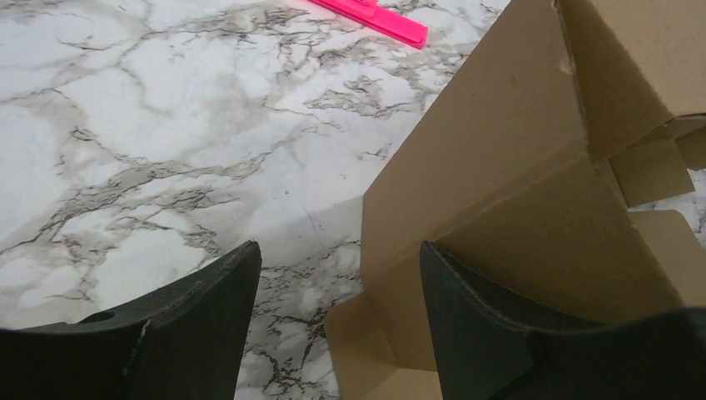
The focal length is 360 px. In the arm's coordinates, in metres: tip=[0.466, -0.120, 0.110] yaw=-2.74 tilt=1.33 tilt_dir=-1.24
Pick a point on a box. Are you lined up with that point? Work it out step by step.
Box: at (516, 167)
Where the gripper would land if it went straight down: (306, 294)
Gap right in the image ≈ 0.039 m
Gap up in the image ≈ 0.006 m
Image right, in the arm's axes = (cos(yaw), sin(yaw)) = (cos(-2.74), sin(-2.74)) = (-0.920, -0.391)
Image up, in the arm's axes = (-sin(yaw), cos(yaw)) = (0.391, -0.920)
Move = gap right × image right + gap up × image up = 0.039 × (-0.920, -0.391) + 0.006 × (0.391, -0.920) = (-0.034, -0.021) m
Target = tip + move = (0.466, -0.120) + (-0.034, -0.021) = (0.432, -0.141) m
Distance to move = √((-0.034)² + (-0.021)²) = 0.040 m
Lined up (within 0.02 m)? 0.040 ≥ 0.02, so no
